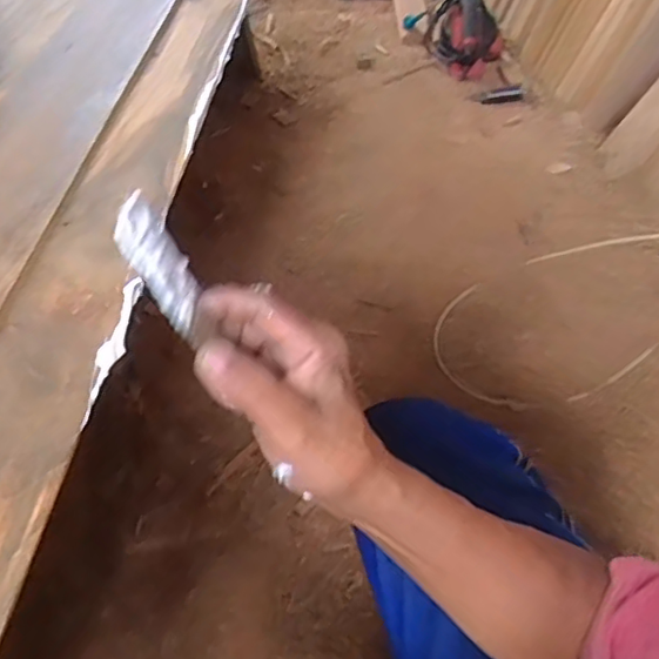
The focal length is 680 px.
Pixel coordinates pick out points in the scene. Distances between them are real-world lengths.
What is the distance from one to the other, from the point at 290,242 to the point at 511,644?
1036 millimetres

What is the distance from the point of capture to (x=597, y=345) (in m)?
1.142

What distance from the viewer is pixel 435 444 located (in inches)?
24.89

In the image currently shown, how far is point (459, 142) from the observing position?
149.1cm

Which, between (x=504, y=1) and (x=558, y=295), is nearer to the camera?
(x=558, y=295)

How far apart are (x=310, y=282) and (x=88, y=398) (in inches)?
40.20

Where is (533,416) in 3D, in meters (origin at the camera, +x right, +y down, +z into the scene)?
(0.310, 0.132, 1.044)

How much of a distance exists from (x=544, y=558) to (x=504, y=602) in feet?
0.117

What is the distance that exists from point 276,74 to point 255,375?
1.517 m

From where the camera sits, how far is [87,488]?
3.557ft

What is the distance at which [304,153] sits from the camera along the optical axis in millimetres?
1495

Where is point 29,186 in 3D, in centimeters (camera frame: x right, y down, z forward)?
(-14.8, -7.1, 33.6)

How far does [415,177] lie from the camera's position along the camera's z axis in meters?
1.428

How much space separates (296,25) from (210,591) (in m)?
1.463

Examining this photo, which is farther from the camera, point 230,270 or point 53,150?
point 230,270

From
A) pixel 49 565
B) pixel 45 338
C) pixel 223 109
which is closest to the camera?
pixel 45 338

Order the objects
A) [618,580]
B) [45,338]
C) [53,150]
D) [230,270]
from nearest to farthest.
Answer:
[45,338]
[53,150]
[618,580]
[230,270]

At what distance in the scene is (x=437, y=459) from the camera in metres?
0.627

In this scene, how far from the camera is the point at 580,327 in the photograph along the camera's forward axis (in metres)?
1.179

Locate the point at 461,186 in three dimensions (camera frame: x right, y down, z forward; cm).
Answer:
(26.8, -29.2, 139.0)

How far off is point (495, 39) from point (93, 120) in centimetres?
156.4

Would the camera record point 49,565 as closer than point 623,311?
Yes

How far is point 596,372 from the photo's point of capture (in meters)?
1.088
